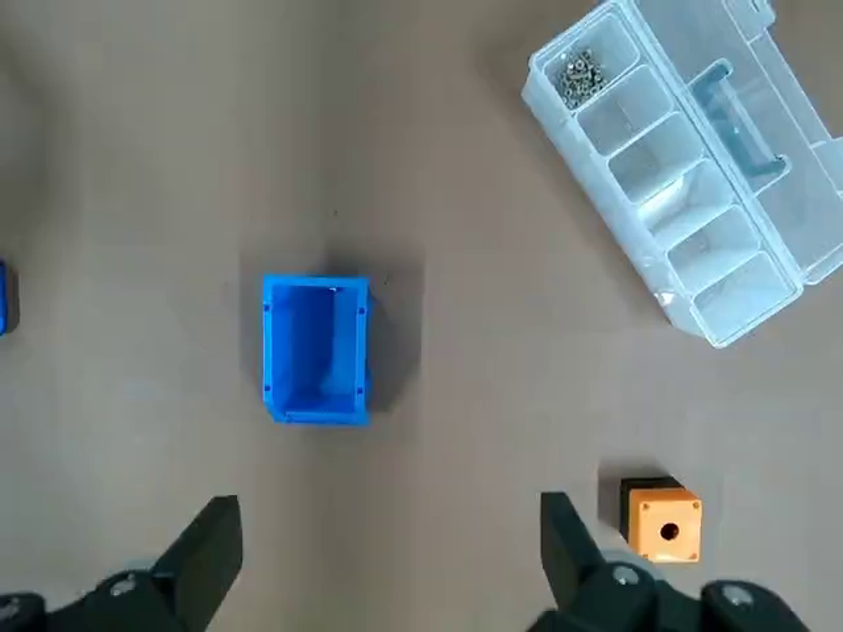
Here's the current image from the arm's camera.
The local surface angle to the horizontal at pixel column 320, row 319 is 9 deg.
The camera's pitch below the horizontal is 83 deg.
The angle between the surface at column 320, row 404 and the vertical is 17 deg.
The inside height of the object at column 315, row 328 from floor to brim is 8.0 cm.
